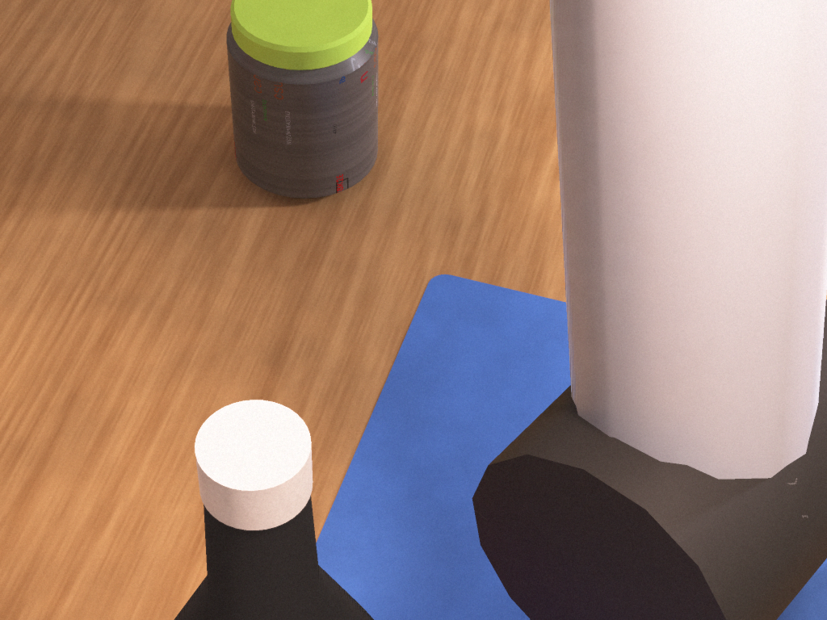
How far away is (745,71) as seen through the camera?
426 mm

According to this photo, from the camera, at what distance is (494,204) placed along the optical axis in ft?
3.12

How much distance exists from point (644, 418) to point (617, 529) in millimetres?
36

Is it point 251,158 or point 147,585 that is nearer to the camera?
point 147,585

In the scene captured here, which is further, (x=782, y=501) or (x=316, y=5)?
(x=316, y=5)

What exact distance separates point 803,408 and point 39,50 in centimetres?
64.1

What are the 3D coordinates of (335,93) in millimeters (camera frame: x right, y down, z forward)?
(-40, -112, 894)

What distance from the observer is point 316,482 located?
0.82 metres

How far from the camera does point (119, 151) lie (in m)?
0.97

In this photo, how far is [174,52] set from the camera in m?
1.03

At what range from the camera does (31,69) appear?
1.02 meters

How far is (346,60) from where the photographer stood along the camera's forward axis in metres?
0.89

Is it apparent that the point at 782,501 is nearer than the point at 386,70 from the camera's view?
Yes

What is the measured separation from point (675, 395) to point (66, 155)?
0.55 metres

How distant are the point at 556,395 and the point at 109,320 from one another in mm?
230

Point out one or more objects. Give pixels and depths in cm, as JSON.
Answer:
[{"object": "jar", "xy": [304, 94], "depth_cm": 88.9}]

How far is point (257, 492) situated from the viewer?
1.443ft

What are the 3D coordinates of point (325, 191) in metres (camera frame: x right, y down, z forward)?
(-0.048, -0.064, 0.941)
